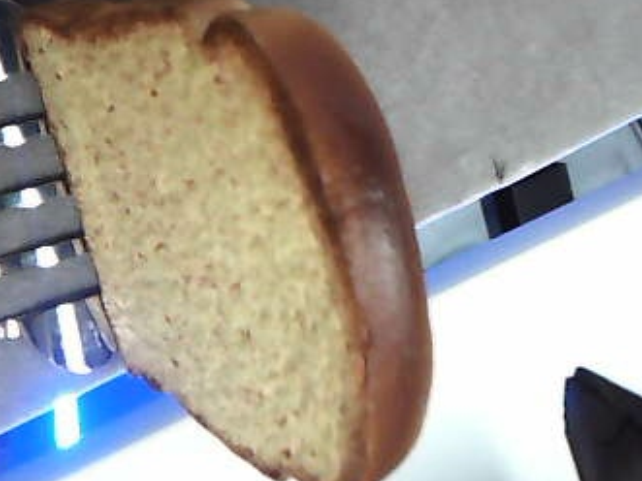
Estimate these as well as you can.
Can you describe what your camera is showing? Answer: A piece of brown-crusted bread with a pale, speckled inside is close to the camera, next to a ribbed grey gripper finger, with a grey surface and a bright white area behind it.
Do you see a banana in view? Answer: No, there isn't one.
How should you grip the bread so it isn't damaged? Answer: Gently, with light, even pressure.
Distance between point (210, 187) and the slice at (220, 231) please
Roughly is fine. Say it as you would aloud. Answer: one centimetre
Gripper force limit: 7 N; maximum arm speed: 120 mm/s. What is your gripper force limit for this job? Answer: 7 N
